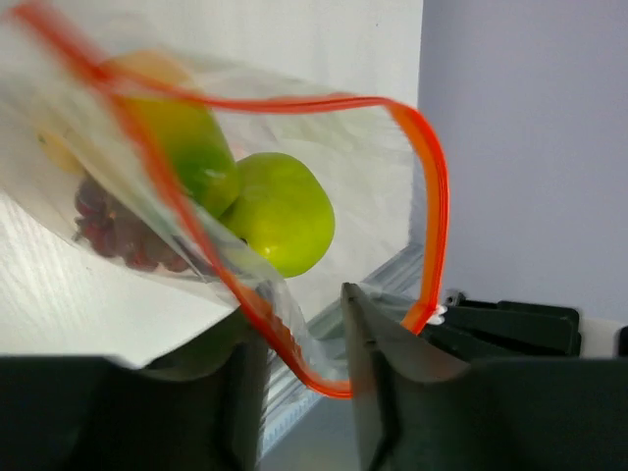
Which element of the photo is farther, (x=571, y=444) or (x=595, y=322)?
(x=595, y=322)

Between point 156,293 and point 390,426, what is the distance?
34.6 cm

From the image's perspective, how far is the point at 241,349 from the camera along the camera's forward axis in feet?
0.26

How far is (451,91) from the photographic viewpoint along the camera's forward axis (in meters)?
0.69

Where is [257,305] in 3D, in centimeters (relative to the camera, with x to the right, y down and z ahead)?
(-1.7, 1.9, 11.0)

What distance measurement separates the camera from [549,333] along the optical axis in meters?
0.23

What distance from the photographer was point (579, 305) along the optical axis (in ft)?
2.27

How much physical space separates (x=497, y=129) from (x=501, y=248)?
231mm

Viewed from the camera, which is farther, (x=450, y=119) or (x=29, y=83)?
(x=450, y=119)

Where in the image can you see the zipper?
(432, 196)

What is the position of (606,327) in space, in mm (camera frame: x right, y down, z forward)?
(181, 55, 235)

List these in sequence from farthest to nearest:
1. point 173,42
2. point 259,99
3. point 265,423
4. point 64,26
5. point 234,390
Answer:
point 259,99
point 173,42
point 64,26
point 265,423
point 234,390

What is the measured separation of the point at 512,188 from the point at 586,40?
9.63 inches

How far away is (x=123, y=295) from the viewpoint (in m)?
0.34

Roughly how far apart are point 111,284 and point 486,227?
668 millimetres

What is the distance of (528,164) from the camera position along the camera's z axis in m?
0.66

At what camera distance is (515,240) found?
722 millimetres

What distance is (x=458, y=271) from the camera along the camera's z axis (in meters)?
0.83
